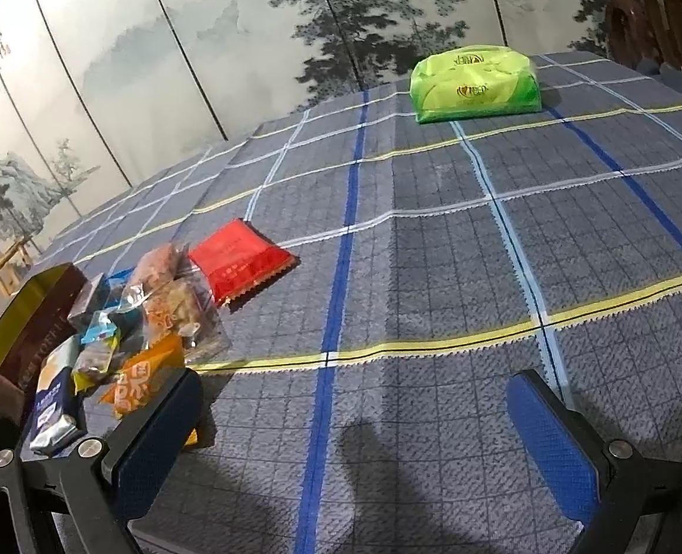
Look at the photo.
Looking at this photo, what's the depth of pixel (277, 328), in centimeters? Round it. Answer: Approximately 21 centimeters.
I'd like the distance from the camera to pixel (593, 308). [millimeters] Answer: Maybe 137 millimeters.
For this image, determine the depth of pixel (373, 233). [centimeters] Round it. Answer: Depth: 24 centimeters.
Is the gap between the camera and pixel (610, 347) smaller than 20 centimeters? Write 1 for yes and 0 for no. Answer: 1
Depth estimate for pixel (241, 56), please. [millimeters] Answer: Looks like 933 millimeters.
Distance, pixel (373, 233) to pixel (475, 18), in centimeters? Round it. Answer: roughly 102 centimeters
